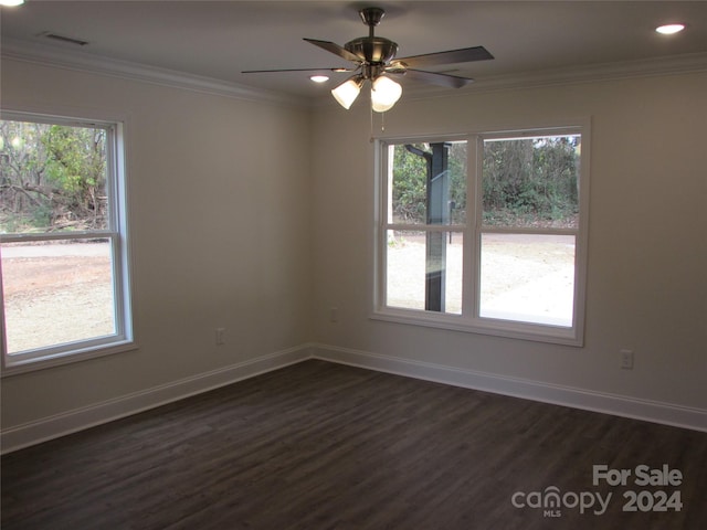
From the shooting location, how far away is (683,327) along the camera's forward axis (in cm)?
394

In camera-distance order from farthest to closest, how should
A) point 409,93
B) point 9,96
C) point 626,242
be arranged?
point 409,93
point 626,242
point 9,96

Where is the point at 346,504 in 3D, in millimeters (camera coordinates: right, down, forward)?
(-37, 1223, 2963)

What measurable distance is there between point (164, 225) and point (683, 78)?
375 centimetres

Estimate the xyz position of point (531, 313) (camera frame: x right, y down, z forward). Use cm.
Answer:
(143, 39, 464)

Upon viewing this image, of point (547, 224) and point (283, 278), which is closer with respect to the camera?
point (547, 224)

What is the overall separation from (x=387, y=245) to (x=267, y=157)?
134 centimetres

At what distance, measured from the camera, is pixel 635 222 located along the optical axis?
406 centimetres

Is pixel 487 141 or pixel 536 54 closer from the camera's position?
pixel 536 54

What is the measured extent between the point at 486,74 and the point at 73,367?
142 inches

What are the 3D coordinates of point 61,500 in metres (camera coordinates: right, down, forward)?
(-1.51, 1.22, 2.99)

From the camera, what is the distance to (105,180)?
4.08 m

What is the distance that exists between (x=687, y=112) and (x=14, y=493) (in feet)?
15.2

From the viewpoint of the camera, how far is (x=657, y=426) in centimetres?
395

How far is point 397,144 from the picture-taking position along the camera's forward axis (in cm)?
518

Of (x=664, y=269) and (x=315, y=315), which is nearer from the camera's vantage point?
(x=664, y=269)

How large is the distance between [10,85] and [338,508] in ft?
10.1

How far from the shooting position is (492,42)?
11.4 ft

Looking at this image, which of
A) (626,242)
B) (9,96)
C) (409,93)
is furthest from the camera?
(409,93)

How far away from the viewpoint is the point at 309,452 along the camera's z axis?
358 cm

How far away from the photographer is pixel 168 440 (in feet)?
12.3

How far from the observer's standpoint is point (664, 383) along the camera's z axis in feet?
13.2

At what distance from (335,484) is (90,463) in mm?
1464
